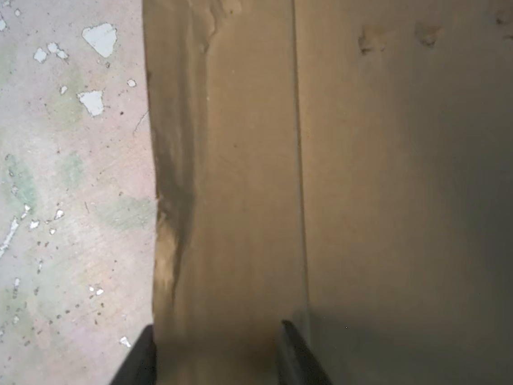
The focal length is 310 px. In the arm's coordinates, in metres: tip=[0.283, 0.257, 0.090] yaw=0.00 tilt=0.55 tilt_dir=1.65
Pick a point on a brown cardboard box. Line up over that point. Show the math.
Brown cardboard box: at (397, 115)
Going straight down, the gripper lands at: (217, 273)
Error right in the image: about 0.068 m
Error up in the image: about 0.069 m
Image right, in the arm's axes = (cos(yaw), sin(yaw)) = (cos(0.00), sin(0.00)) = (1.000, 0.000)
Image up, in the arm's axes = (-sin(yaw), cos(yaw)) = (0.000, 1.000)
Move = error right * image right + error up * image up = 0.068 * (1.000, 0.000) + 0.069 * (0.000, 1.000) = (0.068, 0.069) m
New position = tip + move = (0.283, 0.257) + (0.068, 0.069) = (0.351, 0.326) m
Length of the move = sqrt(0.068^2 + 0.069^2) = 0.097 m
Lined up already (within 0.02 m)? 0.097 >= 0.02, so no
